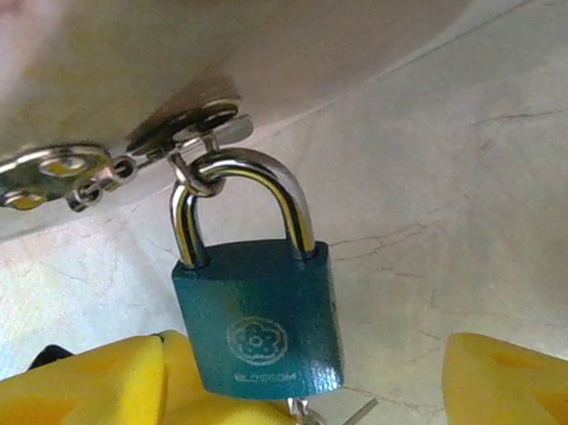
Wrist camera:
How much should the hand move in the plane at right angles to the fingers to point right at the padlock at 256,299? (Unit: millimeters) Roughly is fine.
Needs 7 mm left and 19 mm up to point at the padlock at 256,299.
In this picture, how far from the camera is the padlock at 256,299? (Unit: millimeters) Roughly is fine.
It's about 79 mm away.
